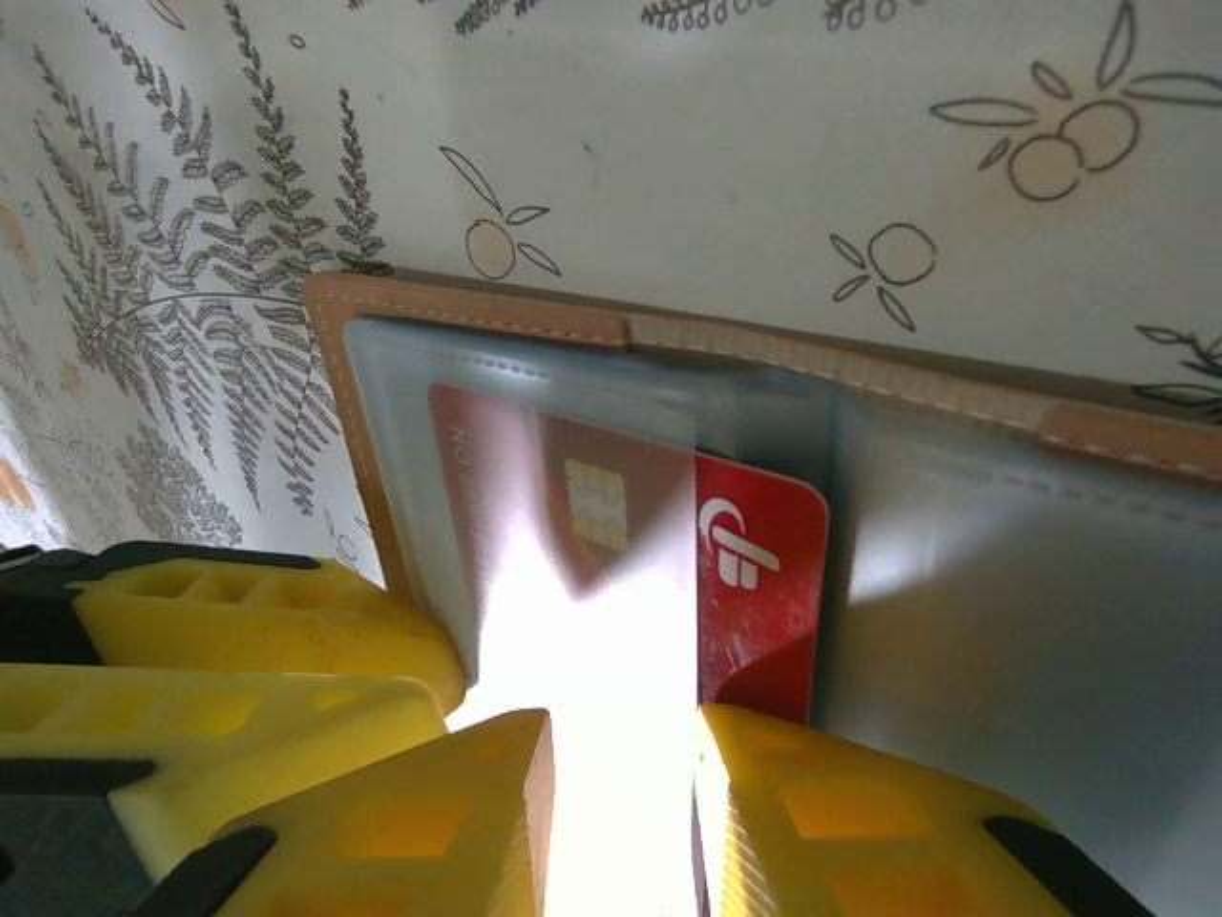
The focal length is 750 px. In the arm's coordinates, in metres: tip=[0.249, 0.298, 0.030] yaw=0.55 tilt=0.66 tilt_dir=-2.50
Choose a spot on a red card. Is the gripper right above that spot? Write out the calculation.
Red card: pixel (762, 575)
Spot straight below the gripper: (661, 704)
Error right in the image ≈ 0.014 m
Error up in the image ≈ 0.028 m
Image right, in the arm's axes = (cos(yaw), sin(yaw)) = (cos(0.55), sin(0.55)) = (0.853, 0.523)
Image up, in the arm's axes = (-sin(yaw), cos(yaw)) = (-0.523, 0.853)
Move = error right × image right + error up × image up = 0.014 × (0.853, 0.523) + 0.028 × (-0.523, 0.853) = (-0.003, 0.031) m
Goal = tip + move = (0.249, 0.298) + (-0.003, 0.031) = (0.246, 0.329) m
Length of the move = √((-0.003)² + 0.031²) = 0.031 m
Lined up (within 0.02 m)? 0.031 ≥ 0.02, so no
